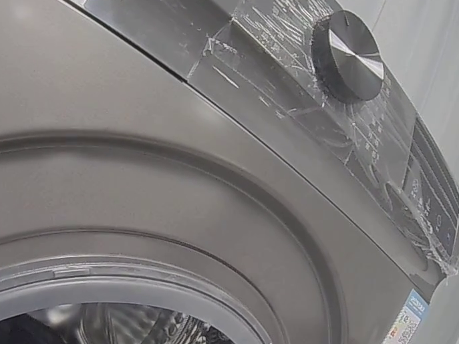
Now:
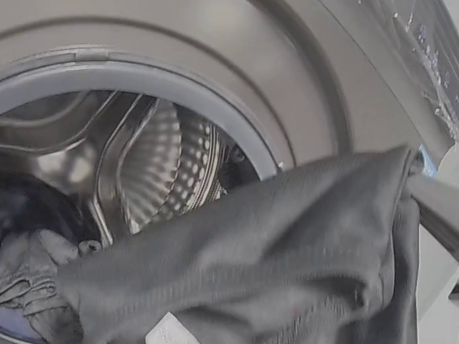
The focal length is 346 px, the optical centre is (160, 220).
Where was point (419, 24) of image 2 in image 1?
[411, 180]
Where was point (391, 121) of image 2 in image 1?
[383, 283]
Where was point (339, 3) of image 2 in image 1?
[333, 181]
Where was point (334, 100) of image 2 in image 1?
[325, 274]
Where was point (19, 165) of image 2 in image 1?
hidden
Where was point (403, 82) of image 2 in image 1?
[395, 240]
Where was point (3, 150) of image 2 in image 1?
out of view
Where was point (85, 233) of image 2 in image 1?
out of view
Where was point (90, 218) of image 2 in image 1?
out of view
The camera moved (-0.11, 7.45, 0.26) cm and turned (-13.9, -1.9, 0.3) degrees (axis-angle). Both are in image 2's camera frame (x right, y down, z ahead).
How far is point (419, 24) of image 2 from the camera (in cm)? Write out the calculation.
Match in image 1: (411, 180)
Lens distortion: too large to triangulate
Depth by eye ≈ 22.9 cm
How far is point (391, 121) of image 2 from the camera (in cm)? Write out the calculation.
Match in image 1: (383, 283)
Lens distortion: too large to triangulate
Depth by eye ≈ 27.2 cm
